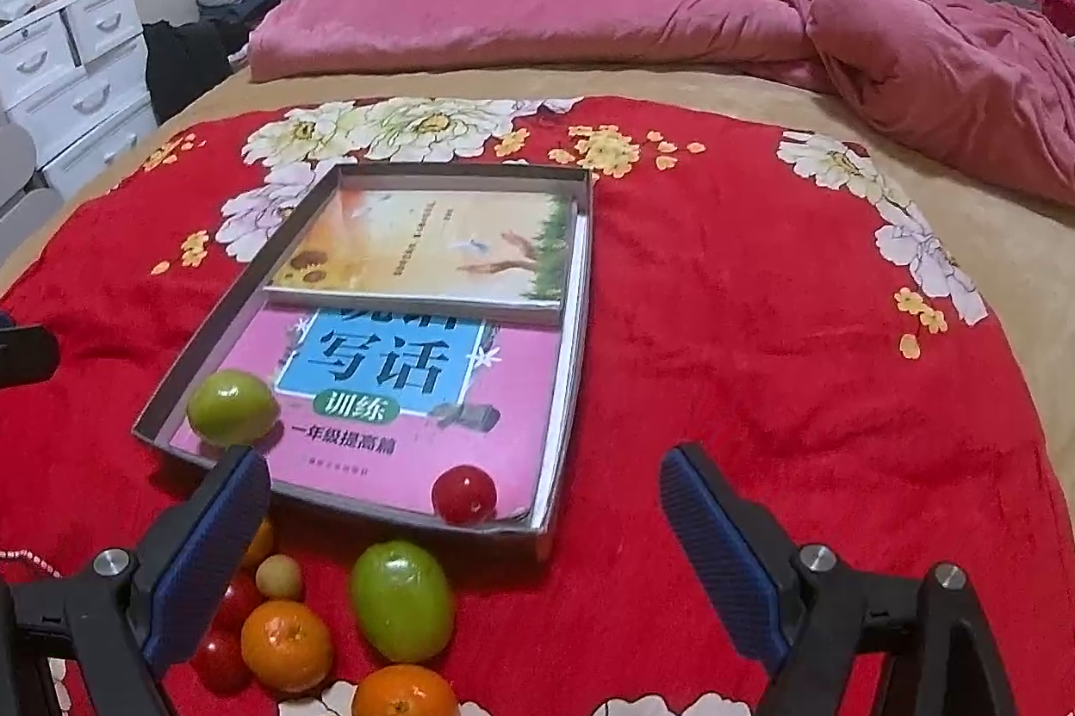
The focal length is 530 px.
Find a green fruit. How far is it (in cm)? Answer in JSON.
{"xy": [399, 591], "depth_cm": 18.6}
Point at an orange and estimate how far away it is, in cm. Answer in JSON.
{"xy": [404, 712], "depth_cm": 14.6}
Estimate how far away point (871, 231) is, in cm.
32.7
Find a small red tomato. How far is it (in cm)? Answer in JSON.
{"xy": [462, 495], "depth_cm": 21.5}
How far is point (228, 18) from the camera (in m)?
1.80
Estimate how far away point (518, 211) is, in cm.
40.8
